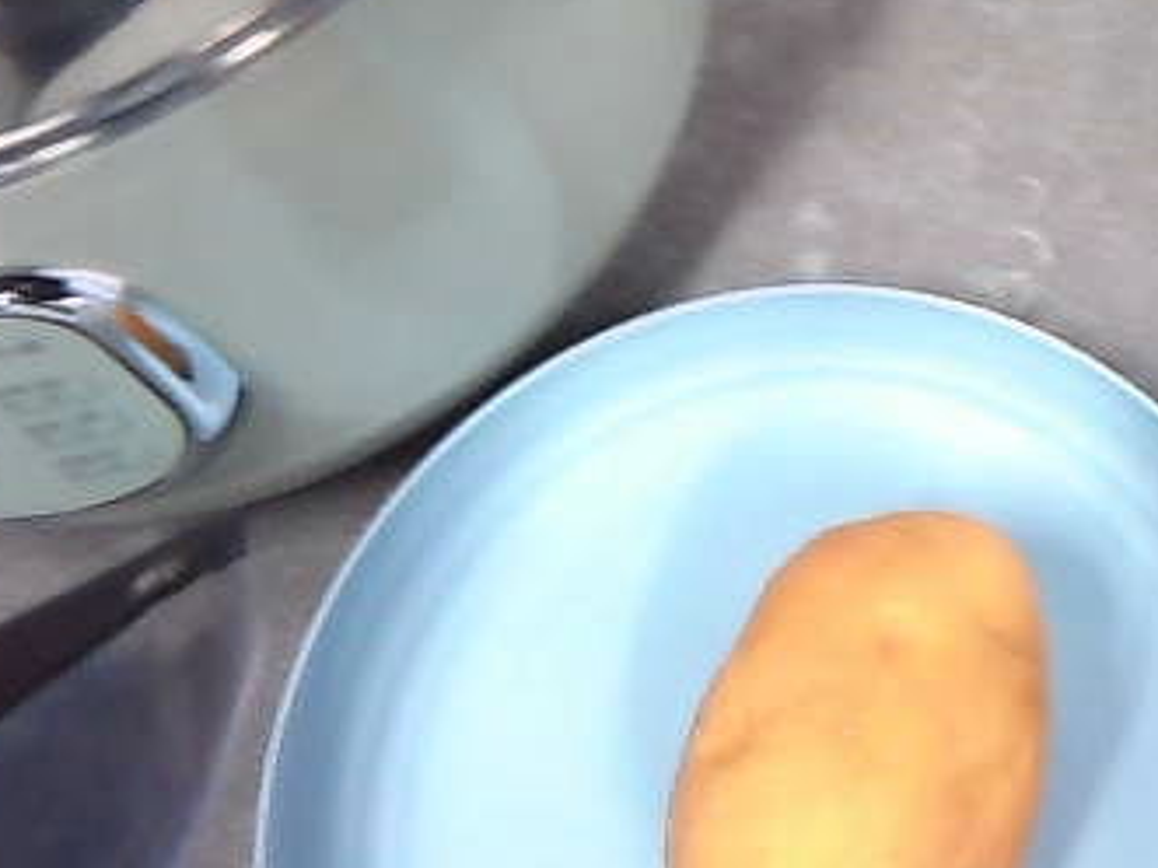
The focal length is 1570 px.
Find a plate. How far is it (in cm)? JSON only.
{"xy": [505, 680], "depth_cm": 32.5}
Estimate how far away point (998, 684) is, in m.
0.263
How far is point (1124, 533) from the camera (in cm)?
32.2
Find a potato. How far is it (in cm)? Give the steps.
Pixel: (865, 750)
Endpoints: (680, 763), (1047, 763)
Size in pixels = 1047 − 680 = 367 px
True size ≈ 6.2 cm
Depth = focal length × true size / size in pixels = 1570 × 6.2 / 367 = 26.5 cm
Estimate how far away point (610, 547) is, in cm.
33.7
